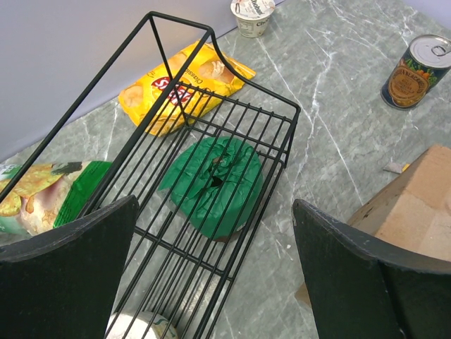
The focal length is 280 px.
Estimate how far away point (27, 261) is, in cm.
6.7
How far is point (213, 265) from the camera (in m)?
0.423
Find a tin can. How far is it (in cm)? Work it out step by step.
Position in the image: (425, 63)
Edges: (399, 60), (436, 83)
Span in pixels = sqrt((436 - 399)^2 + (83 - 60)^2) = 44 px
Physical span ≈ 7.0 cm
Distance from the camera = focal length * physical span / span in pixels = 280 * 7.0 / 44 = 44.5 cm
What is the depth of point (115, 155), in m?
0.525
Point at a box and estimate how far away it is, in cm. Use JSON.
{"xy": [407, 215], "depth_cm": 22.6}
